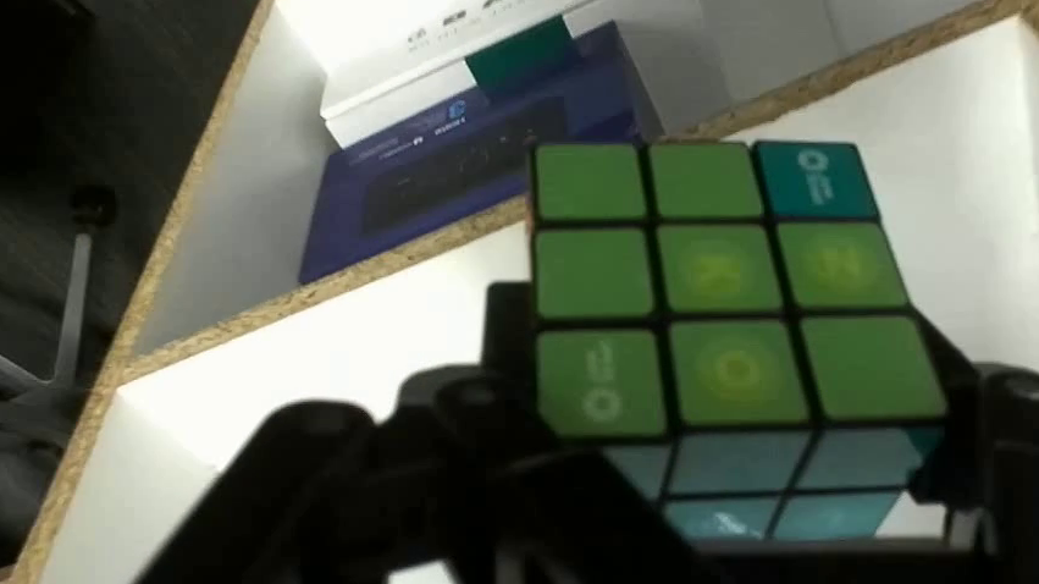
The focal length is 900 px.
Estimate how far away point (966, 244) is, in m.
0.247
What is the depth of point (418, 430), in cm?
12.1
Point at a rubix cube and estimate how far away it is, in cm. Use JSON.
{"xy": [736, 370], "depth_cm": 13.8}
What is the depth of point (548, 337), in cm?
14.3
